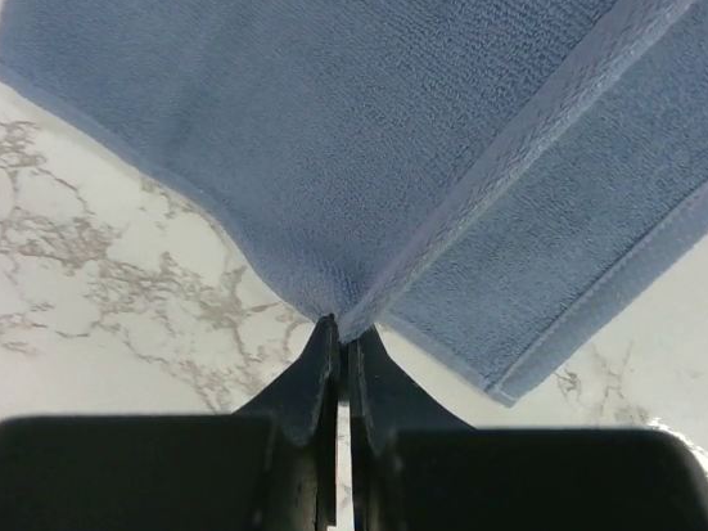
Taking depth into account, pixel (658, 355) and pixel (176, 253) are 8.0 inches apart.
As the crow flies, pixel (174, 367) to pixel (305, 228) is 4.1 inches.
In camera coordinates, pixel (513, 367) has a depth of 8.1 inches.
